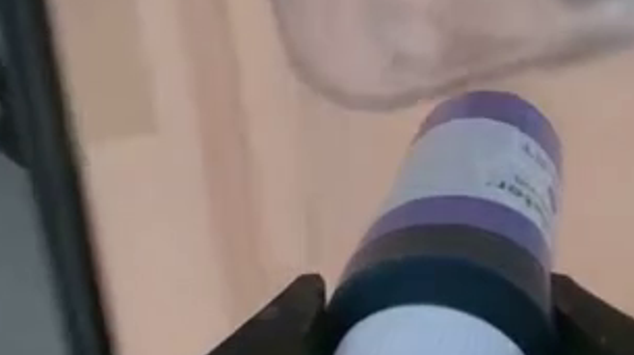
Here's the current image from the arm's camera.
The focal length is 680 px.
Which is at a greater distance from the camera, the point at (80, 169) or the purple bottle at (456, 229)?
It would be the point at (80, 169).
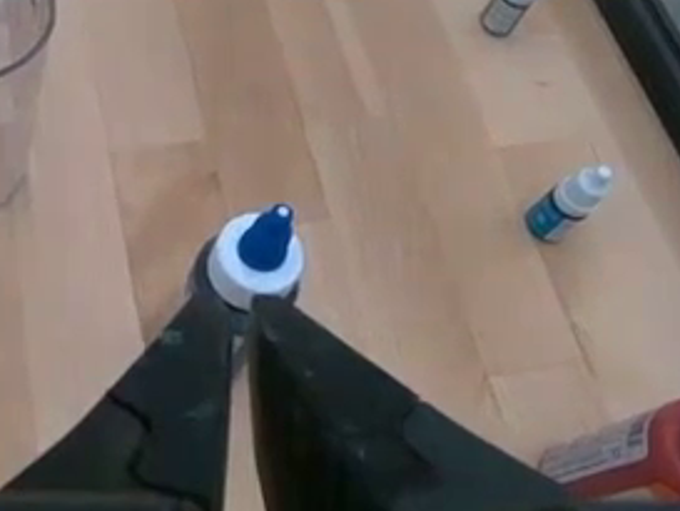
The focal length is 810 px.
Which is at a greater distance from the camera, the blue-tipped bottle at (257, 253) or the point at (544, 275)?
It would be the point at (544, 275).
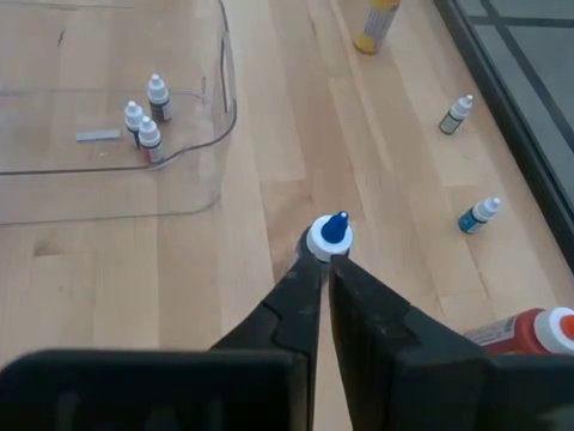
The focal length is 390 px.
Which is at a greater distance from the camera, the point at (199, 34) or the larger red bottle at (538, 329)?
It would be the point at (199, 34).
